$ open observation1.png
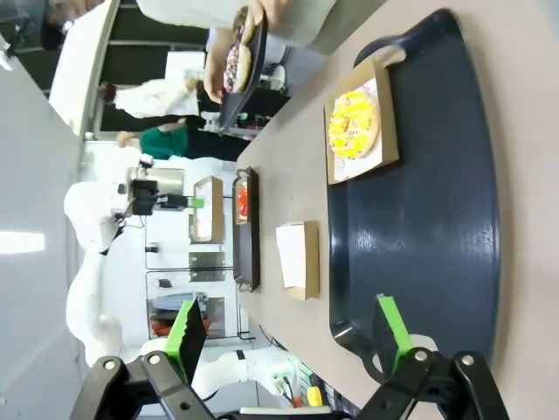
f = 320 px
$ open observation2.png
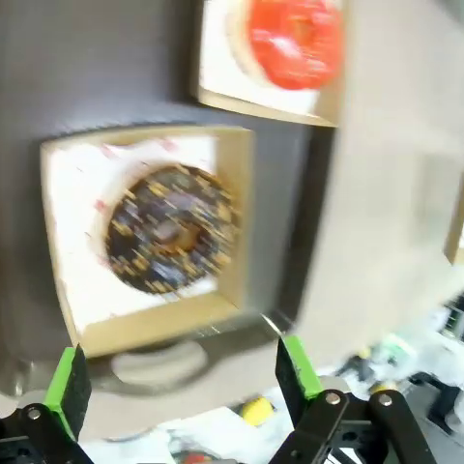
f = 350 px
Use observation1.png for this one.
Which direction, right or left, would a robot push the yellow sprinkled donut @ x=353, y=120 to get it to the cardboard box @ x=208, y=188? left
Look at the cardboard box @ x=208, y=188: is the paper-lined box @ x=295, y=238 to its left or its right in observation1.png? right
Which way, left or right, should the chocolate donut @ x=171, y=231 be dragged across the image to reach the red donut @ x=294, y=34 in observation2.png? right
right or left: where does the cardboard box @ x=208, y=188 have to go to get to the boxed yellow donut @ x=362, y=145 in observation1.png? right
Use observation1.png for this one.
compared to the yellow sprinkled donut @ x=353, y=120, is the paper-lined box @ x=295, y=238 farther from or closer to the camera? farther
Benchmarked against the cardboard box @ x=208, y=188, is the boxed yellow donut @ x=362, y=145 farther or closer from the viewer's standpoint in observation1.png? closer
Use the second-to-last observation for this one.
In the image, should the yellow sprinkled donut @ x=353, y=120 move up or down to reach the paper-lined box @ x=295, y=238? down
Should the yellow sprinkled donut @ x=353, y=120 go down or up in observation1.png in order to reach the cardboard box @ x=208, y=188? down
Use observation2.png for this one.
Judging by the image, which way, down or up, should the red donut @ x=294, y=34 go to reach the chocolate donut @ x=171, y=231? down
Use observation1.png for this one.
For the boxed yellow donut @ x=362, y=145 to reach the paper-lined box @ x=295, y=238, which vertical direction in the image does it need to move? down
